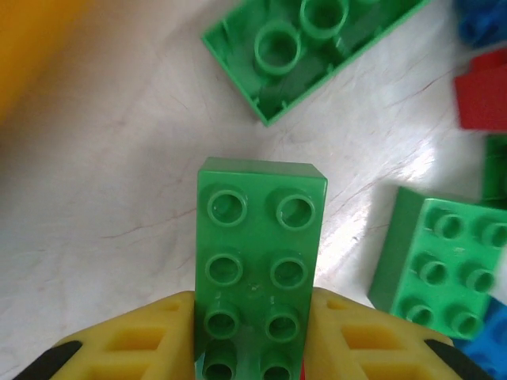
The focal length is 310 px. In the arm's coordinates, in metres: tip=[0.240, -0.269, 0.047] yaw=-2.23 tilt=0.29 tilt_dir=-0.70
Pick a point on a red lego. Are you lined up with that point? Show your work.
Red lego: at (481, 89)
Going straight down, the gripper lands at: (251, 308)
Error right in the image ≈ 0.073 m
Error up in the image ≈ 0.066 m
Image right, in the arm's axes = (cos(yaw), sin(yaw)) = (cos(-2.23), sin(-2.23)) = (-0.612, -0.790)
Image up, in the arm's axes = (-sin(yaw), cos(yaw)) = (0.790, -0.612)
Move = error right × image right + error up × image up = 0.073 × (-0.612, -0.790) + 0.066 × (0.790, -0.612) = (0.007, -0.098) m
New position = tip + move = (0.240, -0.269) + (0.007, -0.098) = (0.247, -0.367) m
Distance to move = √(0.007² + (-0.098)²) = 0.098 m
Lined up (within 0.02 m)? 0.098 ≥ 0.02, so no
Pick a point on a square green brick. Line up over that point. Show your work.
Square green brick: at (433, 279)
Going straight down, the gripper lands at: (251, 308)
Error right in the image ≈ 0.062 m
Error up in the image ≈ 0.003 m
Image right, in the arm's axes = (cos(yaw), sin(yaw)) = (cos(-2.23), sin(-2.23)) = (-0.612, -0.790)
Image up, in the arm's axes = (-sin(yaw), cos(yaw)) = (0.790, -0.612)
Move = error right × image right + error up × image up = 0.062 × (-0.612, -0.790) + 0.003 × (0.790, -0.612) = (-0.036, -0.051) m
New position = tip + move = (0.240, -0.269) + (-0.036, -0.051) = (0.204, -0.320) m
Distance to move = √((-0.036)² + (-0.051)²) = 0.062 m
Lined up to begin with (within 0.02 m)? 0.062 ≥ 0.02, so no
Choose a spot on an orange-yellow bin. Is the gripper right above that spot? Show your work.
Orange-yellow bin: at (34, 25)
Going straight down, the gripper lands at: (251, 308)
Error right in the image ≈ -0.052 m
Error up in the image ≈ 0.077 m
Image right, in the arm's axes = (cos(yaw), sin(yaw)) = (cos(-2.23), sin(-2.23)) = (-0.612, -0.790)
Image up, in the arm's axes = (-sin(yaw), cos(yaw)) = (0.790, -0.612)
Move = error right × image right + error up × image up = -0.052 × (-0.612, -0.790) + 0.077 × (0.790, -0.612) = (0.093, -0.006) m
New position = tip + move = (0.240, -0.269) + (0.093, -0.006) = (0.333, -0.275) m
Distance to move = √(0.093² + (-0.006)²) = 0.093 m
Lined up (within 0.02 m)? 0.093 ≥ 0.02, so no
